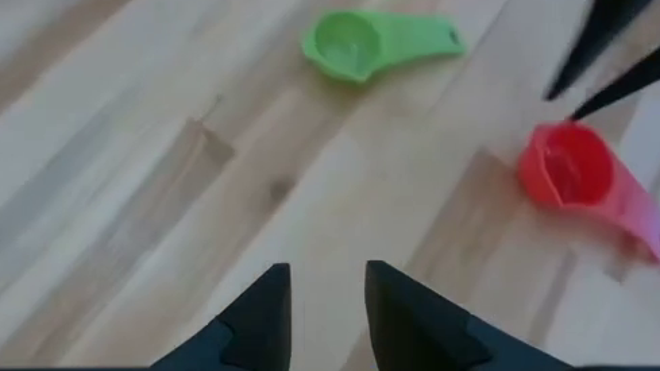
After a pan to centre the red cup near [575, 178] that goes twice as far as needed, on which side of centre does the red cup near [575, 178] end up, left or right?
left

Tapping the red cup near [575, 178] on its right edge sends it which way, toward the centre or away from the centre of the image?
toward the centre

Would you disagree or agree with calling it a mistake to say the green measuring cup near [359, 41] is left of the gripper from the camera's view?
agree

